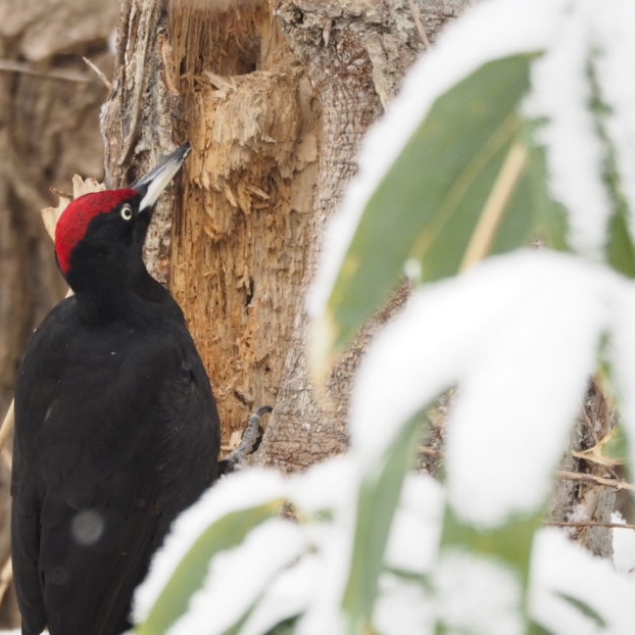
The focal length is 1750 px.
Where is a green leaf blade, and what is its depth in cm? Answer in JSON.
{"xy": [440, 196], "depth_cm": 87.8}
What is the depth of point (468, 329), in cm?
82.6
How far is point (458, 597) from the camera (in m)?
0.839
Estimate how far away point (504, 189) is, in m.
0.879
